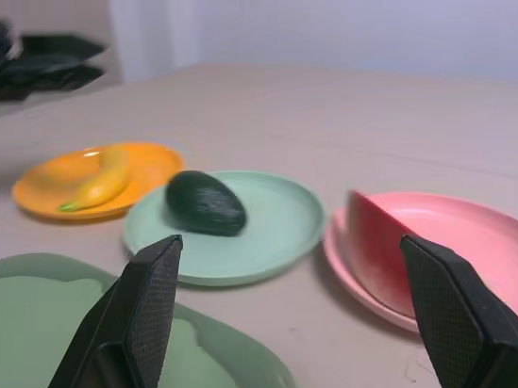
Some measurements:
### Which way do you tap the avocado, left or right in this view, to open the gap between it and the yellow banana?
Right.

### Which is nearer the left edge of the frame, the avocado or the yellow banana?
The yellow banana.

